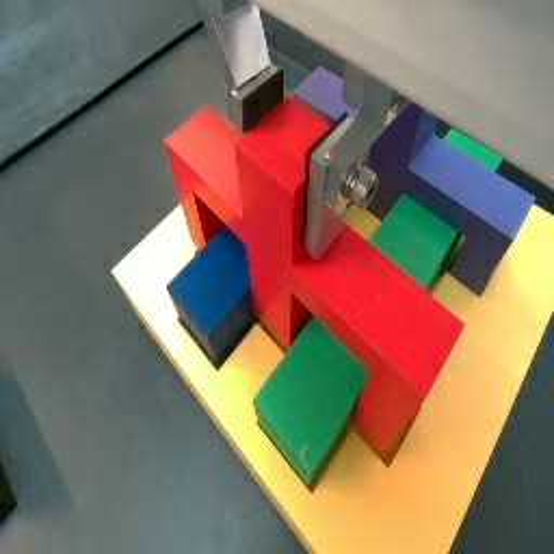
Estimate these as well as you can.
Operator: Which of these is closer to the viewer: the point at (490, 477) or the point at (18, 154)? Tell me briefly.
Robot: The point at (490, 477) is the nearer one.
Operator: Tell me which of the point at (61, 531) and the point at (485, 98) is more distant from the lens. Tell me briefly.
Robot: Looks like the point at (61, 531).
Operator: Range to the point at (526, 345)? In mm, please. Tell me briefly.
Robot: Somewhere near 194 mm.
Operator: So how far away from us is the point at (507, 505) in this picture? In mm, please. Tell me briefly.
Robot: Approximately 208 mm.
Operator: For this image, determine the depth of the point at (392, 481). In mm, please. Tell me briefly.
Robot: That's 169 mm.
